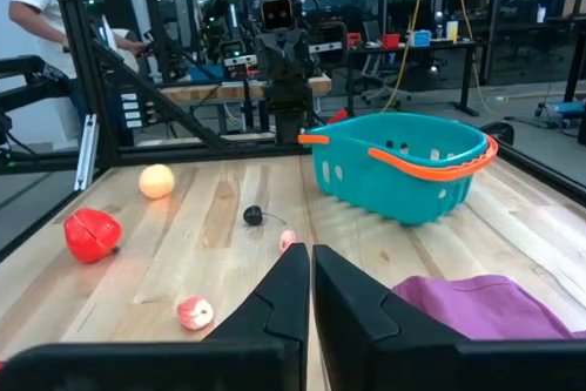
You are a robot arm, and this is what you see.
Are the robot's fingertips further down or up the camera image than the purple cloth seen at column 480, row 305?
up
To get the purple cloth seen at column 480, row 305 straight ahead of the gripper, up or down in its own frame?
down
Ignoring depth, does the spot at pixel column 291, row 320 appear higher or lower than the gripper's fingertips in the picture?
lower
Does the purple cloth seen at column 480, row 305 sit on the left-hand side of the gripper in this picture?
no
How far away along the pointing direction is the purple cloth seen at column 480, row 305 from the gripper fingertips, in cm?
16.8
